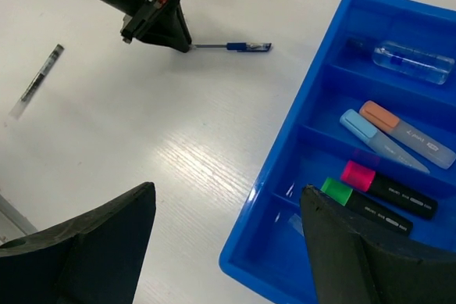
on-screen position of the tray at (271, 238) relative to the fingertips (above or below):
below
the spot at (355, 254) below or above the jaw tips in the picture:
below
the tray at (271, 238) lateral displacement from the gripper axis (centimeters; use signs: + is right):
4.4
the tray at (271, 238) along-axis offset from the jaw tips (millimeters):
76
